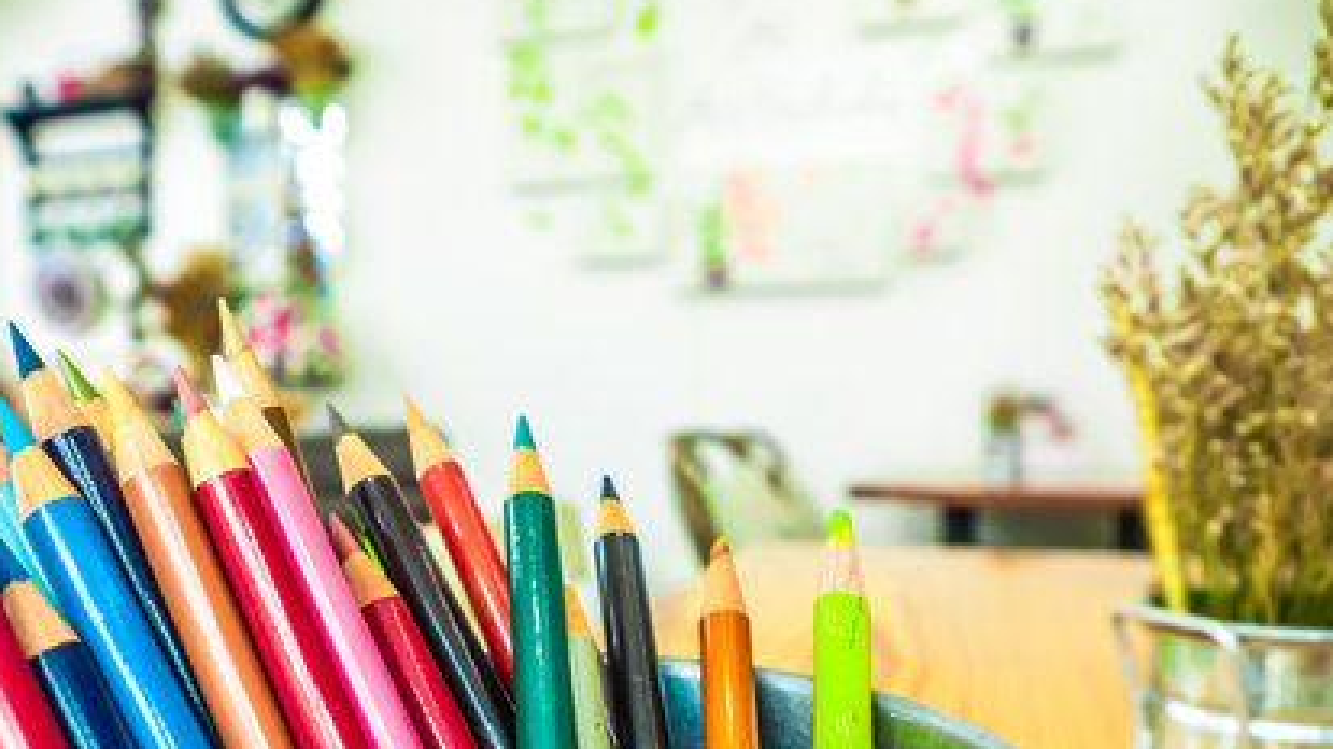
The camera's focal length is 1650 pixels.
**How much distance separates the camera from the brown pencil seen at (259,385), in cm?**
Approx. 23.2 cm

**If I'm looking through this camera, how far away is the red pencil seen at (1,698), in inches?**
Approx. 7.2 in

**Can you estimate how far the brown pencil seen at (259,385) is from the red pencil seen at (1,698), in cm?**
Approx. 6.5 cm

